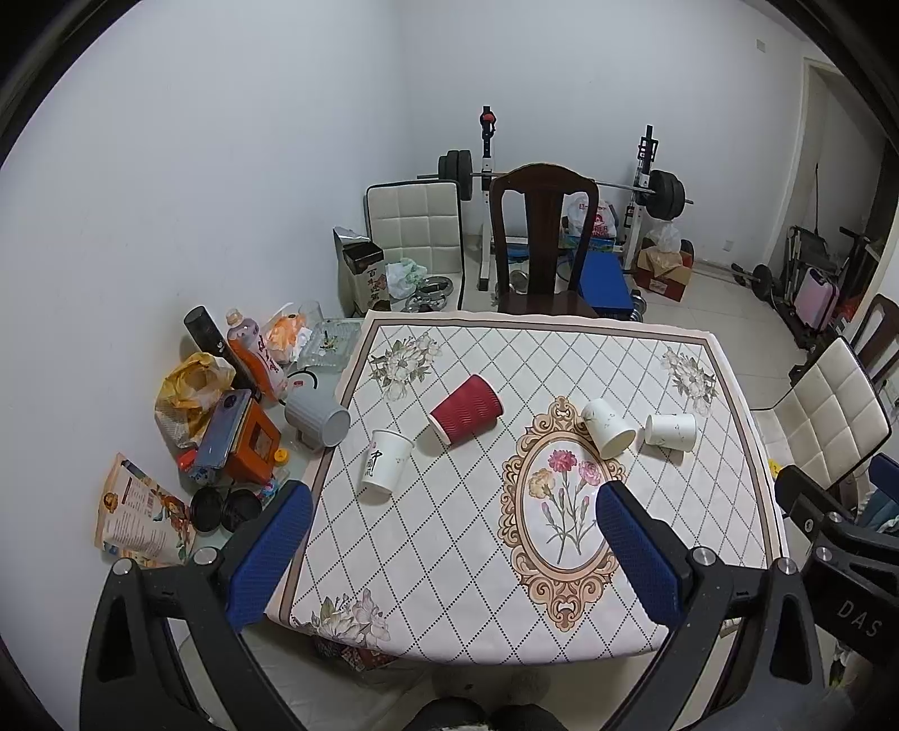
Which arrow key, left or right, moves a cursor on this image from the red paper cup located at (472, 404) toward the white paper cup located at (610, 432)?

right

If a bug swapped left and right in a detector, which object would it wrongly call the right one, the white paper cup located at (610, 432) or the red paper cup located at (472, 404)?

the red paper cup

